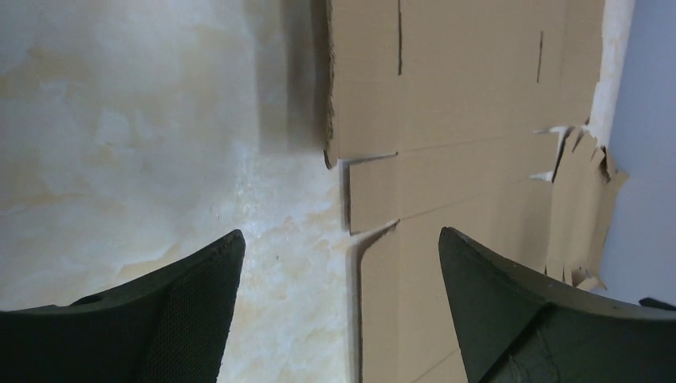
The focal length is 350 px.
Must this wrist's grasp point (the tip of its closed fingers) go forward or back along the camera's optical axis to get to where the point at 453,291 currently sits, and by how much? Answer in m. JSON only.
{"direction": "back", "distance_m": 0.020}

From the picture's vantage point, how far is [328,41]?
8.99 inches

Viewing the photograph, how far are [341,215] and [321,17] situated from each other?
0.136 m

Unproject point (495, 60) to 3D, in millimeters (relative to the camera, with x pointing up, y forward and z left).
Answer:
(138, 360, -160)

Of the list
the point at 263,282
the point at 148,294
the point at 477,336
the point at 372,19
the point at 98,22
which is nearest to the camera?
the point at 148,294

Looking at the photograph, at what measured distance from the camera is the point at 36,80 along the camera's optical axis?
142 mm

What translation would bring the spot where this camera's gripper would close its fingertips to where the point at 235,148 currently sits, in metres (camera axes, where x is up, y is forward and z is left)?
(0.045, 0.051, 0.063)

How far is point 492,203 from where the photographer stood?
0.402m

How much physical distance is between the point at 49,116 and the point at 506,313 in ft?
0.619

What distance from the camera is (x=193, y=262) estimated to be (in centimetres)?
10.4

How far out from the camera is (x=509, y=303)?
0.087 m

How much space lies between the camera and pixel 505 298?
8.9cm

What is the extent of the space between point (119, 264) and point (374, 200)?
0.176 m

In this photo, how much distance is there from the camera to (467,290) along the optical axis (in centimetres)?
11.5

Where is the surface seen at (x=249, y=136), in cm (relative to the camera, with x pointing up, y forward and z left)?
(3.3, 20.4, 5.6)

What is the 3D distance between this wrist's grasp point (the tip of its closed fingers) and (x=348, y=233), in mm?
118

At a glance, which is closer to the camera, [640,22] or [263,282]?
[263,282]

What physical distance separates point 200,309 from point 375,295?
21.1cm

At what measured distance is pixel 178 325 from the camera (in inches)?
3.49

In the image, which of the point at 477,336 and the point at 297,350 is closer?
the point at 477,336

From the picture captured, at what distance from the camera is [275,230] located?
22.5 cm

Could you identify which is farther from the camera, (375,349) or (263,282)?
(375,349)

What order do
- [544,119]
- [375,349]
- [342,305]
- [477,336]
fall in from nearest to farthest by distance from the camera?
[477,336]
[342,305]
[375,349]
[544,119]

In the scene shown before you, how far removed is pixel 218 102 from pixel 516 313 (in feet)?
0.568

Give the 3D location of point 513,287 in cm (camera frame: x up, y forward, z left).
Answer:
(-2.4, 8.5, -4.2)

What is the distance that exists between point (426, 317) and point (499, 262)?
273 millimetres

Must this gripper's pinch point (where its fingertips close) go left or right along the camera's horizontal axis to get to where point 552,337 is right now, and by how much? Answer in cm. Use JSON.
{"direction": "right", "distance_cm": 4.2}
